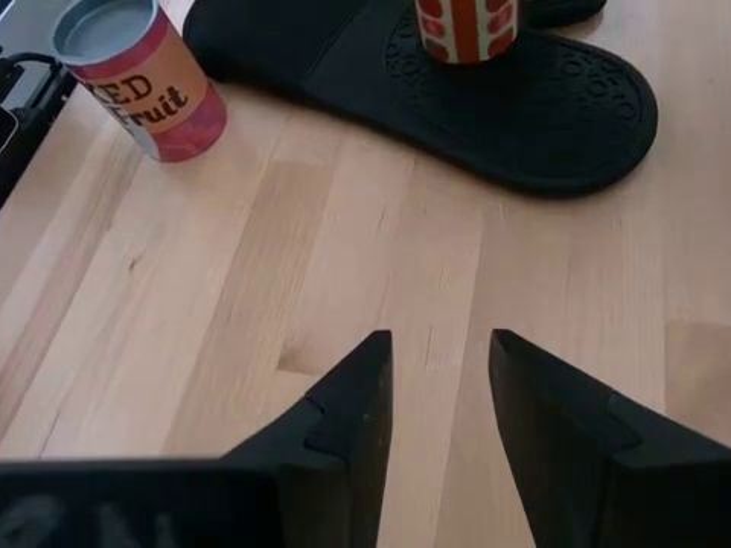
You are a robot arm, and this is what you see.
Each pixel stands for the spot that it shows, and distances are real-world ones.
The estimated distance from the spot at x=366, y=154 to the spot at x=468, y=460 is 18.7 centimeters.
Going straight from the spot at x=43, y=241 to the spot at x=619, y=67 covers 37.4 centimeters.
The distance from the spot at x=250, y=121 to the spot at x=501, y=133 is 16.9 centimeters.
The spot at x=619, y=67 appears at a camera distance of 28.2 centimeters.
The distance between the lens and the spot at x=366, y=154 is 30.9 centimeters.
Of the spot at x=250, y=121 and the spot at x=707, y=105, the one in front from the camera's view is the spot at x=707, y=105.
